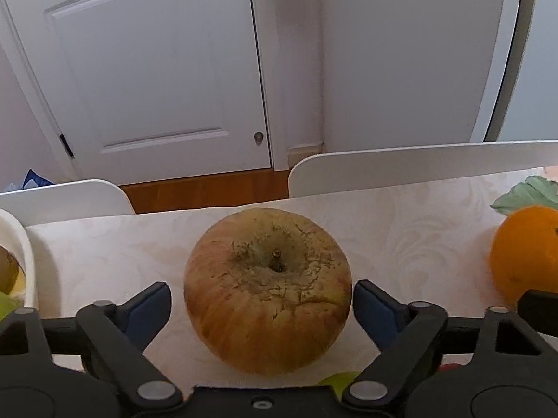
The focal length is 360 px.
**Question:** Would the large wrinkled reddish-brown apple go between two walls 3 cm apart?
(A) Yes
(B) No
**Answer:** B

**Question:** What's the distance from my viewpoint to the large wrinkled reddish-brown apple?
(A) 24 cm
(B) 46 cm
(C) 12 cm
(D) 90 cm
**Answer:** C

